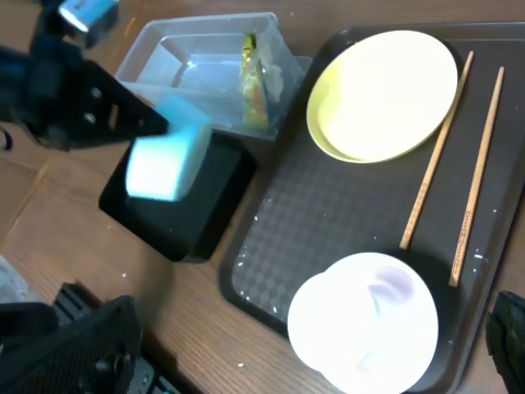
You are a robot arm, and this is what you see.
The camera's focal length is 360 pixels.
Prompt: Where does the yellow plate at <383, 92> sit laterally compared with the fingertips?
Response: Right by 89 millimetres

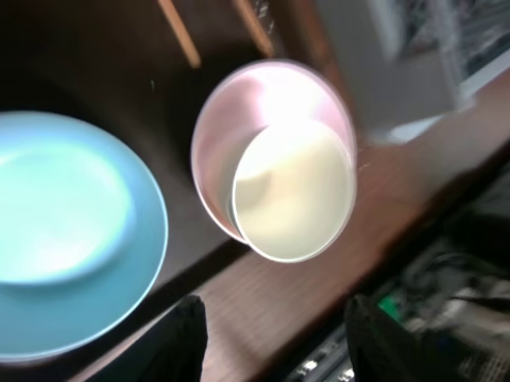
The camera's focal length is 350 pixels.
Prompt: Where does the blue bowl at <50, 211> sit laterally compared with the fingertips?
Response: Left by 129 millimetres

